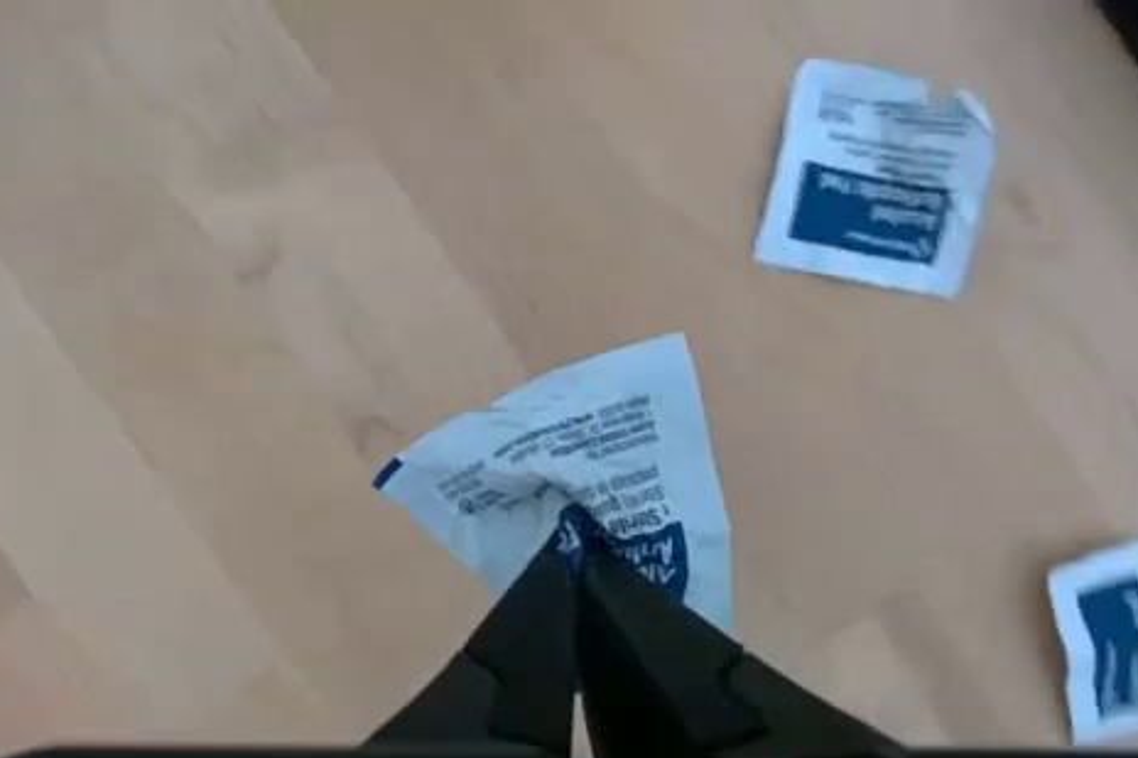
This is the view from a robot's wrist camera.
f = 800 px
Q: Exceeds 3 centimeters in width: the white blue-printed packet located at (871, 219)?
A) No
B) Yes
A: B
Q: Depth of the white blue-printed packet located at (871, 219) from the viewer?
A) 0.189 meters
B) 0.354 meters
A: A
